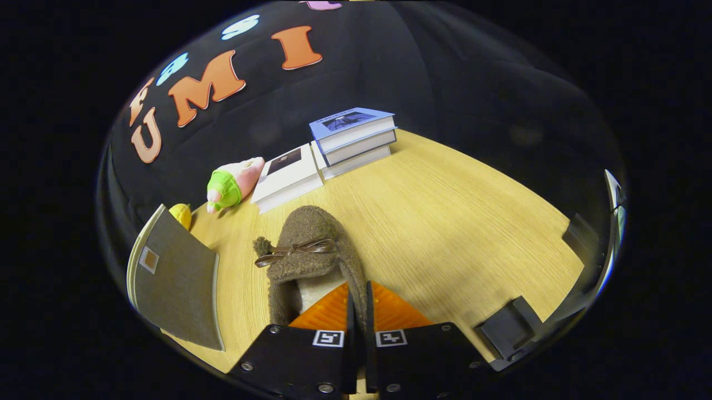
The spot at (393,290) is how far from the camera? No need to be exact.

I'd say 0.17 metres.

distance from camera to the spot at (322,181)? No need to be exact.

Roughly 0.38 metres.

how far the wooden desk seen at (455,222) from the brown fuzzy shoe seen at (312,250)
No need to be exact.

That's roughly 0.18 metres.

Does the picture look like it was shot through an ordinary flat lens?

No, the curved, bulging view inside a dark round border suggests a fisheye lens.

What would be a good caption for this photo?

A gripper's-eye view of a fuzzy slipper on a table below colorful letters.

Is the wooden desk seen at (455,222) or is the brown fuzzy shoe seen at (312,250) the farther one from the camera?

The wooden desk is further away.

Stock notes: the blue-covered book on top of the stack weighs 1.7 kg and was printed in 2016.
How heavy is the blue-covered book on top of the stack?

The blue-covered book weighs 1.7 kg.

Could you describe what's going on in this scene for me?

A gripper with orange fingers reaches over a light wooden table toward a fuzzy brown shoe with a bow. Behind the shoe are some thick books and a pink and green soft-looking object. Colorful letters hang on a black cloth backdrop.

